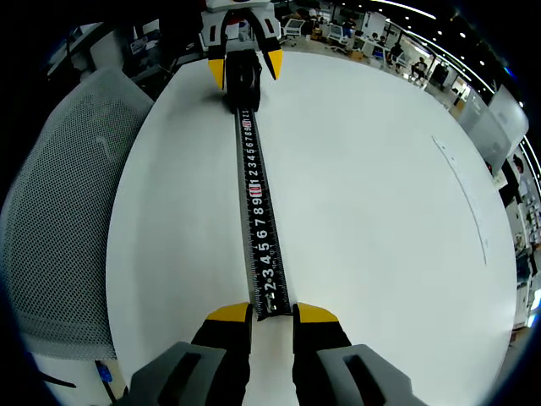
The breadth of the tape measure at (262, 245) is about 2.7 centimetres.
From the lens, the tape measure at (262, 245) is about 13.6 centimetres away.
